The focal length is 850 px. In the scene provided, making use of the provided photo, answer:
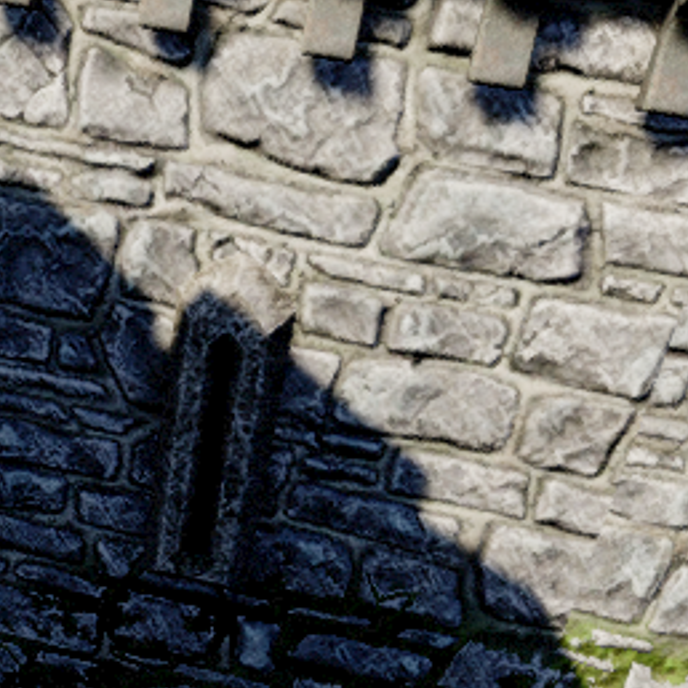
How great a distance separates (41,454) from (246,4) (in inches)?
138

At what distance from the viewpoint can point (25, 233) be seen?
19.1 ft

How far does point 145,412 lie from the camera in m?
6.15

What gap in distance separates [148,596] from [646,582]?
12.3 ft

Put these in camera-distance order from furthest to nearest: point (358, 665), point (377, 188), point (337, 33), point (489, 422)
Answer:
point (358, 665) > point (489, 422) > point (377, 188) > point (337, 33)

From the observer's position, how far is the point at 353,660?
6.65 m

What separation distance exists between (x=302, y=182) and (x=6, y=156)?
6.61 feet

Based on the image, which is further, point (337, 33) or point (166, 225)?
point (166, 225)

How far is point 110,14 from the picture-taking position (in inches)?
213

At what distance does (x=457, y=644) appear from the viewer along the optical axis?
6.56 m

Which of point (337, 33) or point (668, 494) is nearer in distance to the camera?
point (337, 33)

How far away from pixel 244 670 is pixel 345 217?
12.3ft

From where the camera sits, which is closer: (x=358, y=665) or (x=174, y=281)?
(x=174, y=281)

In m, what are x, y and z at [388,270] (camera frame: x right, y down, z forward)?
(0.26, -0.46, 5.78)

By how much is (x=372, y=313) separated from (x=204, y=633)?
2.97 metres

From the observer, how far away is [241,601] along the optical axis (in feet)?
21.5

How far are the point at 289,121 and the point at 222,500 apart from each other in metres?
2.68

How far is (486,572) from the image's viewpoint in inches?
251

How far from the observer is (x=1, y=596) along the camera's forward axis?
6669mm

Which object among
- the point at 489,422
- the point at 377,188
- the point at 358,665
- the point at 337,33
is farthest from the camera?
the point at 358,665

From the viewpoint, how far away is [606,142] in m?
5.51

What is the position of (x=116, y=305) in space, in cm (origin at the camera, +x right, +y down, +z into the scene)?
(-163, -26, 593)

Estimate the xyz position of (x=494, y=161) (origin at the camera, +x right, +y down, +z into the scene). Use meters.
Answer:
(0.89, -1.10, 5.56)
